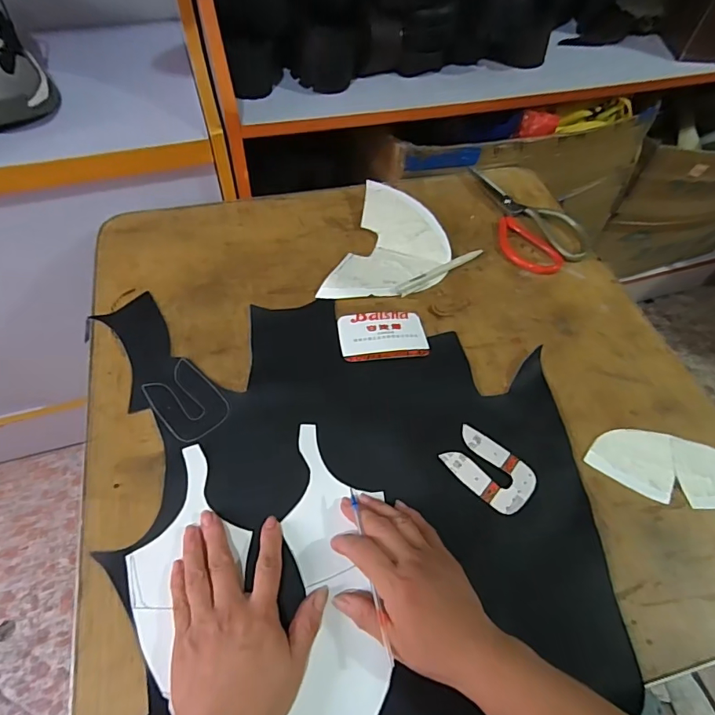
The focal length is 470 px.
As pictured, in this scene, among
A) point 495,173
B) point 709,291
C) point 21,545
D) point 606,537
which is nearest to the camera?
point 606,537

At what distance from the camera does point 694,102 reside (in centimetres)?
96.4

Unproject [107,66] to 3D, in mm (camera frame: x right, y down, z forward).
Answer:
(-359, -418, 681)

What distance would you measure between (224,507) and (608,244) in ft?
3.033

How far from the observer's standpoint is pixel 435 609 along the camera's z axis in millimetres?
319

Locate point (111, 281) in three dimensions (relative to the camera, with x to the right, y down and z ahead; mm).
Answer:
(-280, -87, 539)

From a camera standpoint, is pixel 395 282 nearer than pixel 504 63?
Yes

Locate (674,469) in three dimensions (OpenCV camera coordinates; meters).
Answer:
(0.294, 0.104, 0.440)

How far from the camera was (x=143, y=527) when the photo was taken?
39.0 centimetres

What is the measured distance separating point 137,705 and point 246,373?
27.5cm

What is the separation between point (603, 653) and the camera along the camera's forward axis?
1.178 ft

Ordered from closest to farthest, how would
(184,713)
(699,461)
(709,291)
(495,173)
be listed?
(184,713) < (699,461) < (495,173) < (709,291)

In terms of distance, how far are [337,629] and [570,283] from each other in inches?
17.88

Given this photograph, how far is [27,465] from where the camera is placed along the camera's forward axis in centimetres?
99.6

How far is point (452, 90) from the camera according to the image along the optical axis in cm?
67.8

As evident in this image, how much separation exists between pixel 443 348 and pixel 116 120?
1.913ft

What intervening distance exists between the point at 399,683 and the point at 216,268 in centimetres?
45.1

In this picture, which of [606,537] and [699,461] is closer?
[606,537]

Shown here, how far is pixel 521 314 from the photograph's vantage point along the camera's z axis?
1.763ft

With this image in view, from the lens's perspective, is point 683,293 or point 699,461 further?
point 683,293

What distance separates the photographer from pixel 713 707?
772 millimetres

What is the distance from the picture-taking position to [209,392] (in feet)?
1.518

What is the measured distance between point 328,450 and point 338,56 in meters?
0.492
